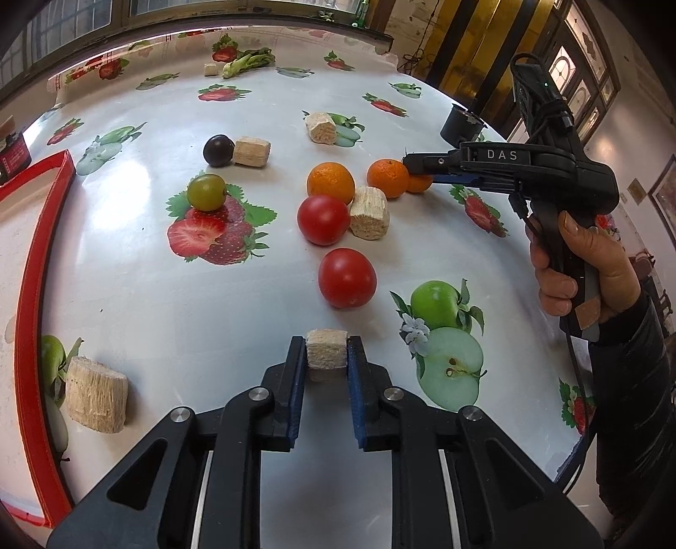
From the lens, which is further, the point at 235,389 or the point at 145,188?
the point at 145,188

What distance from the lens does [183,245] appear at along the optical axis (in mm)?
146

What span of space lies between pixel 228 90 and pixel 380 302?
35.8 centimetres

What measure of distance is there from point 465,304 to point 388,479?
13.2 centimetres

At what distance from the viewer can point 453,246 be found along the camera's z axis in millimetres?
203

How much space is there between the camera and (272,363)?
0.123m

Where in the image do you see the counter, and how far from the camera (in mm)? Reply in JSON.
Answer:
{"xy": [126, 295], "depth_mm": 119}

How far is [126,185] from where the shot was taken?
160mm

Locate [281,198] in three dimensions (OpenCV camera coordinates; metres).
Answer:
(-0.032, -0.058, 0.185)

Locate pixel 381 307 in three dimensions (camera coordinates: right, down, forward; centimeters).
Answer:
(3.4, 1.8, 15.5)

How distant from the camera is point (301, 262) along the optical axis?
15.9 cm

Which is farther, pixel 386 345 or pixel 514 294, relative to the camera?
pixel 514 294

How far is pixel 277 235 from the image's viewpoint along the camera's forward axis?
0.166 meters

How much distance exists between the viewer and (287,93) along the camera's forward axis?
0.306m

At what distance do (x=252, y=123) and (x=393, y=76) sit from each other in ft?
1.717

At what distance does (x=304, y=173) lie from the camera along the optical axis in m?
0.207

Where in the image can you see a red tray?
(33, 262)

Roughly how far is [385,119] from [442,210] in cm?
19.2

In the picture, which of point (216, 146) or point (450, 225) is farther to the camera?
point (450, 225)
